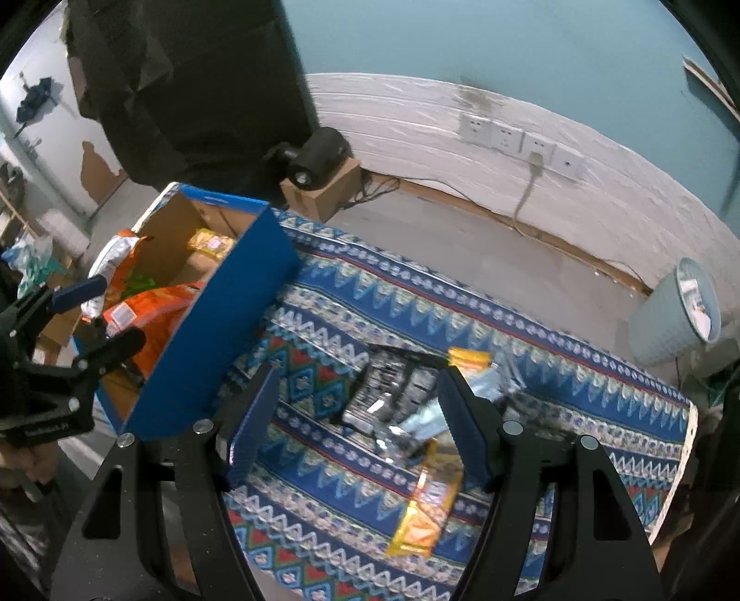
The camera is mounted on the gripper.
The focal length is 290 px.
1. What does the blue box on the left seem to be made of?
It seems to be made of cardboard.
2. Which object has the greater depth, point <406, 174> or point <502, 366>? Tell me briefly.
Of point <406, 174> and point <502, 366>, the more remote from the camera is point <406, 174>.
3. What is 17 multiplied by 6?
17 multiplied by 6 is 102.
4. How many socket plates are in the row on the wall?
There are four socket plates in the row.
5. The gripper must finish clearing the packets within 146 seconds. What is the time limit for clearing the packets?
The time limit is 146 seconds.
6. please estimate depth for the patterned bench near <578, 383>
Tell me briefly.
In camera coordinates, the patterned bench near <578, 383> has a depth of 24.0 centimetres.
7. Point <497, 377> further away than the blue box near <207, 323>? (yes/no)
No.
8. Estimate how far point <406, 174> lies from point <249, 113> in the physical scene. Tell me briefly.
Point <249, 113> and point <406, 174> sit about 53.6 centimetres from each other.
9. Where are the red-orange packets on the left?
in the open blue box
